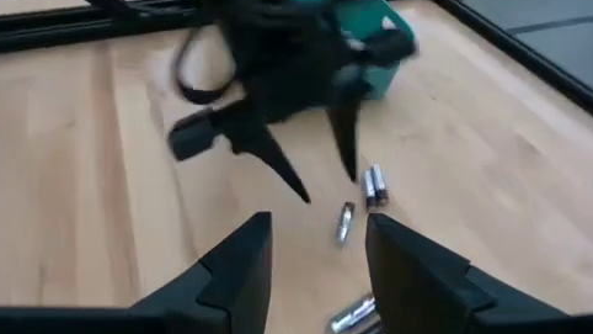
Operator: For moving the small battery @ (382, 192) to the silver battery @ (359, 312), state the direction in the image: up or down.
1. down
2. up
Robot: 1. down
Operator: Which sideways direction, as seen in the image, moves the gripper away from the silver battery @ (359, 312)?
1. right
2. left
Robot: 2. left
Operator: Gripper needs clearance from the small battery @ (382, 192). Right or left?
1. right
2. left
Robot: 2. left
